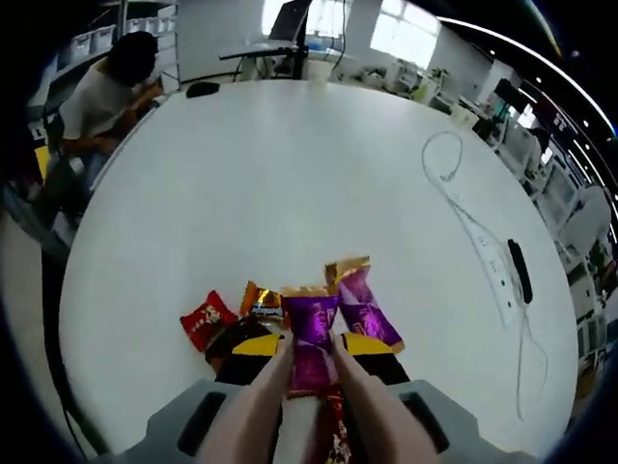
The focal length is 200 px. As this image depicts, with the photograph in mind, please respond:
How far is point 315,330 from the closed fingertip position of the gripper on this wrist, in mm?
11

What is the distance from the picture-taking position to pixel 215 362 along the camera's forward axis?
0.112 metres

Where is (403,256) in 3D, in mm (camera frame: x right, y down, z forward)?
(91, 17, 191)

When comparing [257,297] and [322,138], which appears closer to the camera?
[257,297]

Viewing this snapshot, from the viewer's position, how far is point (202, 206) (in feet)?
0.630

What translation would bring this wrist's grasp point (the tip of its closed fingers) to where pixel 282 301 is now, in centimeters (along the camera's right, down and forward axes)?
(-3.3, -1.1, 1.4)

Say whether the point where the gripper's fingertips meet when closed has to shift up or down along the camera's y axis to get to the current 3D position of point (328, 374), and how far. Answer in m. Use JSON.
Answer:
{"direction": "down", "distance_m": 0.033}

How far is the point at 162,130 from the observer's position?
27.7 cm

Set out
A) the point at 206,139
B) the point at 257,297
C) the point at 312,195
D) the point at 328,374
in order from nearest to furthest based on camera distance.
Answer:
the point at 328,374
the point at 257,297
the point at 312,195
the point at 206,139

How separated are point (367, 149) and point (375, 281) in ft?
0.714

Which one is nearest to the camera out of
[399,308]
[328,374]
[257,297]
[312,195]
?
[328,374]

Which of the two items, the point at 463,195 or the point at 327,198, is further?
the point at 463,195

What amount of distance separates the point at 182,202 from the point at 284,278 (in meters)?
0.145

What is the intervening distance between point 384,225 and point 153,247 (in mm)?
242

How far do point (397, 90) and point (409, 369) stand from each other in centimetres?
477.0

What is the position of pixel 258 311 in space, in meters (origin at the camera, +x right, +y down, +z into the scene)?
(-0.038, 0.051, 0.134)

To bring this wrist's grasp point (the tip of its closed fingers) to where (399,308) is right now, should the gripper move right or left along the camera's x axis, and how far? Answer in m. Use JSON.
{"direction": "right", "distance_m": 0.065}

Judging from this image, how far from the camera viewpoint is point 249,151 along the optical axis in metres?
0.251

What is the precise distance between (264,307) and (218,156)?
0.213 metres

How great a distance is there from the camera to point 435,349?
0.142m

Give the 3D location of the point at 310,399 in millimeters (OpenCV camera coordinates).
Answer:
(-1, 116, 115)

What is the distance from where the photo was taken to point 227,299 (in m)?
0.147

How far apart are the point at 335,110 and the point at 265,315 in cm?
41.0

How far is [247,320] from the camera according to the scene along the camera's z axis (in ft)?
0.431

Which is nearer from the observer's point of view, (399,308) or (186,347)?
(186,347)

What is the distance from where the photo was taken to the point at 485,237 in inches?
9.14

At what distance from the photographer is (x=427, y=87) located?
7.921 feet
